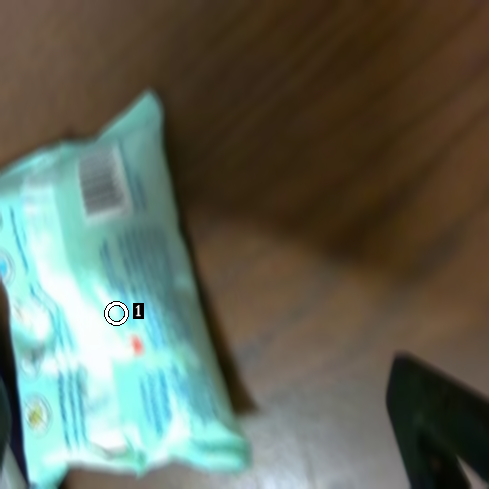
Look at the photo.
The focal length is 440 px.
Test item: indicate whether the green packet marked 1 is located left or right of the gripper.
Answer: Left.
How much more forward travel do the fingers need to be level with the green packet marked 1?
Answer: Approx. 5.0cm.
